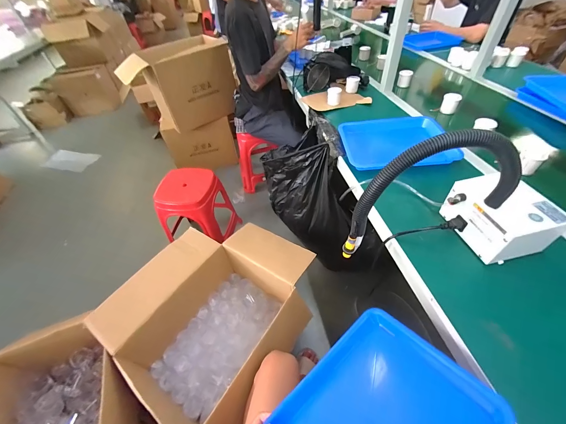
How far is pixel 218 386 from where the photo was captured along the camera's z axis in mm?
856

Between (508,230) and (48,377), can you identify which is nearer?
(508,230)

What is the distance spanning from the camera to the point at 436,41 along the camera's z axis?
1.548m

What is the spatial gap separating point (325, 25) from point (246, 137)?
128.0 cm

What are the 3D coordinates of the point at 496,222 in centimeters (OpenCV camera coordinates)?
(41.3, 2.0, 47.6)

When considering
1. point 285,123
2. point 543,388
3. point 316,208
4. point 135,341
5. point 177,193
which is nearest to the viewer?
point 543,388

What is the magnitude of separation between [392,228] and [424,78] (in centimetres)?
190.9

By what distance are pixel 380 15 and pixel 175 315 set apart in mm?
2655

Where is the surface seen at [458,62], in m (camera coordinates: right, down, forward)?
(0.888, -0.757, 1.245)

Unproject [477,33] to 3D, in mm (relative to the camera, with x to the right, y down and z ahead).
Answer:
(1168, -1071, 1481)

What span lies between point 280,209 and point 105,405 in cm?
88.1

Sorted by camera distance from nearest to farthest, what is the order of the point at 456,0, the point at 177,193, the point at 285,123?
the point at 177,193, the point at 285,123, the point at 456,0

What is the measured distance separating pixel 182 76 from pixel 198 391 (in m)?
1.533

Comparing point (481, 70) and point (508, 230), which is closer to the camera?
point (508, 230)

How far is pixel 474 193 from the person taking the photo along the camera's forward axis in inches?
20.76

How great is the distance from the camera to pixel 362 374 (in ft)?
1.595

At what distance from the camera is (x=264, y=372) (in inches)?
25.49

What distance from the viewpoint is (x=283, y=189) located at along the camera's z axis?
108.4cm

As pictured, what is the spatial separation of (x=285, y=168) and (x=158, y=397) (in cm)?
89.2

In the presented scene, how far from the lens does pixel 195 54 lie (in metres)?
1.386

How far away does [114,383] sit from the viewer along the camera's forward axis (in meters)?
0.726

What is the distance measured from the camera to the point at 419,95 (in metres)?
2.018

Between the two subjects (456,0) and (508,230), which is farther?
(456,0)
